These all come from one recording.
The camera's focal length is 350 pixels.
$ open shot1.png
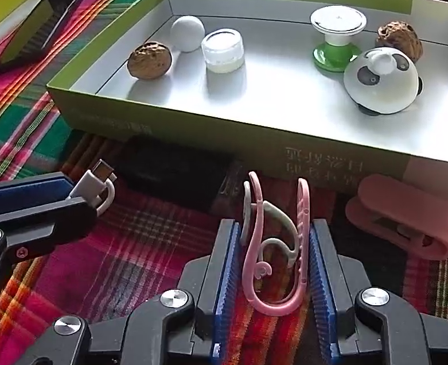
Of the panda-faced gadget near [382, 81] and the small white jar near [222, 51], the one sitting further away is the small white jar.
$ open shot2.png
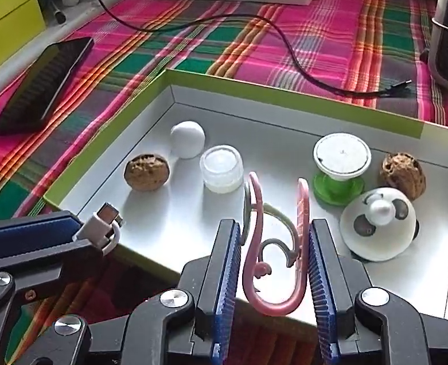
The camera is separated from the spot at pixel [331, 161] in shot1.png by 5.5 inches.
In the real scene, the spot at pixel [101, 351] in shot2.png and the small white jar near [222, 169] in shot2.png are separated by 6.3 inches, point to point.
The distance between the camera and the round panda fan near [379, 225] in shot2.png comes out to 6.9 inches.
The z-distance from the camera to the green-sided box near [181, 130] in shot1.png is 6.5 inches.
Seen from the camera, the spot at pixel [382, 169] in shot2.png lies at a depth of 7.9 inches.
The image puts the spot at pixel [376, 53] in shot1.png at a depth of 6.7 inches.
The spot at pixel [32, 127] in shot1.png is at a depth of 9.3 inches.
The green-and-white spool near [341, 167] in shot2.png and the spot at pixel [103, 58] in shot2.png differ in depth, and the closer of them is the green-and-white spool near [341, 167] in shot2.png.
